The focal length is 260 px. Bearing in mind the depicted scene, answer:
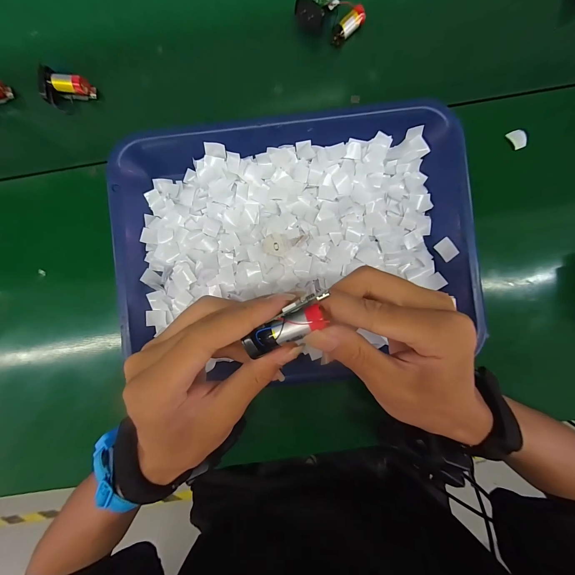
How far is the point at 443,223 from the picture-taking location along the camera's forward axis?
0.252 metres

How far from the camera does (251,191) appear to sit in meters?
0.258

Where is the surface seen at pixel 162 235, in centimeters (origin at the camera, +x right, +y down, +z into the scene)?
(-12.4, -5.2, 25.5)

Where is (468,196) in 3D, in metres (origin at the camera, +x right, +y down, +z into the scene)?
(0.168, -0.084, 0.238)

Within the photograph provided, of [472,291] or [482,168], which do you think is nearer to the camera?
[472,291]

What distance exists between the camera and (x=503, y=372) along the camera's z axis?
270 mm

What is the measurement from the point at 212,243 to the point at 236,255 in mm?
27

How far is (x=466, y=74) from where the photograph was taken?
1.357ft

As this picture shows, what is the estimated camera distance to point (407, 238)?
0.859 feet

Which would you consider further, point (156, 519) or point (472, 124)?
point (472, 124)

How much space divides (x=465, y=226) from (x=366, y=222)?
0.291 feet

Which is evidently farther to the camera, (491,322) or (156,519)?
(156,519)

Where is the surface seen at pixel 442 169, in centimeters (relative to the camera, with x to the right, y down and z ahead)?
(15.1, -11.4, 24.8)

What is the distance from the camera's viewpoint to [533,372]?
0.262m

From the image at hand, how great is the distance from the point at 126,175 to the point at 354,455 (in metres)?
0.410

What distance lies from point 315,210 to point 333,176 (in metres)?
0.040

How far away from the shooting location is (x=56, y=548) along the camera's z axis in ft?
0.745

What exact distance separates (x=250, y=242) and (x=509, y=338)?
0.944 ft

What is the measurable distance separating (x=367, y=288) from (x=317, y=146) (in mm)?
179

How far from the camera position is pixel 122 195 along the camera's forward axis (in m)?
0.248

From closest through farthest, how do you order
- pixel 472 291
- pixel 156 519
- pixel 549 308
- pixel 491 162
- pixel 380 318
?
1. pixel 380 318
2. pixel 472 291
3. pixel 549 308
4. pixel 156 519
5. pixel 491 162

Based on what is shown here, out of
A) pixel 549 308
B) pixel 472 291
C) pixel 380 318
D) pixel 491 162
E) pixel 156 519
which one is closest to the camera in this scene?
pixel 380 318

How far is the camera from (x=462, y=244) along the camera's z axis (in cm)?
24.1
